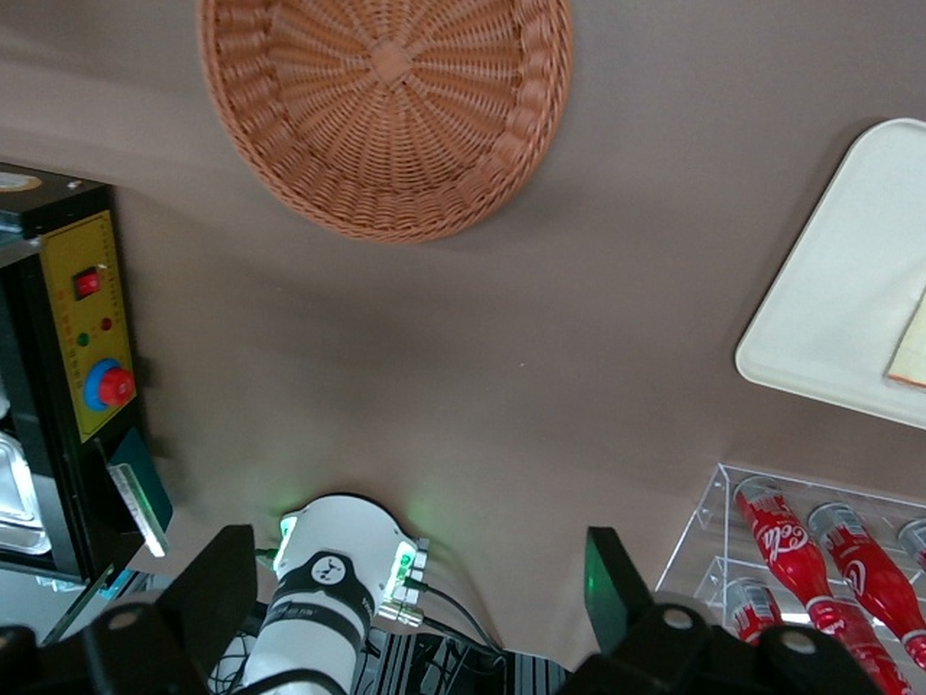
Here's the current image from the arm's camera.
Determine whether the basket seen at x=385, y=110 is within 60 cm of the end-effector fingertips. Yes.
